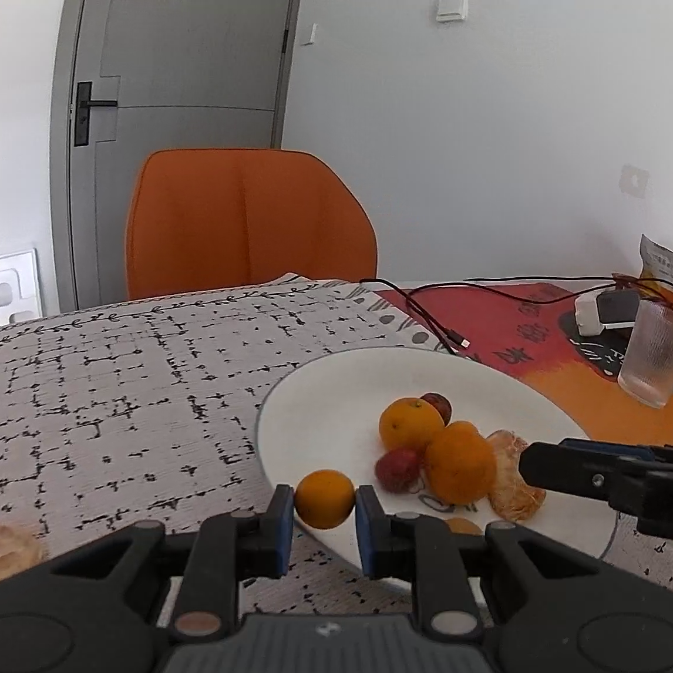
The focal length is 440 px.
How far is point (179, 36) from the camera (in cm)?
109.9
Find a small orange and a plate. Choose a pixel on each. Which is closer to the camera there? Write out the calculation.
Small orange: pixel (326, 491), depth ≈ 14.4 cm
Plate: pixel (319, 414), depth ≈ 26.2 cm
Compare the depths: 14.4 < 26.2
Closer: small orange
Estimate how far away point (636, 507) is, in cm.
10.9
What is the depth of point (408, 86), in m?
0.958
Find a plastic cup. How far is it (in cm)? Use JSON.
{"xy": [665, 340], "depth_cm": 35.5}
